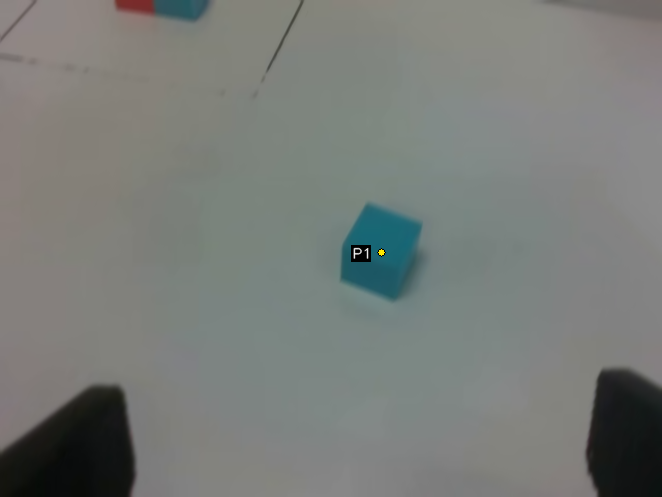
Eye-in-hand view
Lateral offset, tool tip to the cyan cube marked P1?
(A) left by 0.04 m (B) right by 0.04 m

B

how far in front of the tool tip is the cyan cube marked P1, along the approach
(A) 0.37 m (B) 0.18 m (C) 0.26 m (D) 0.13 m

C

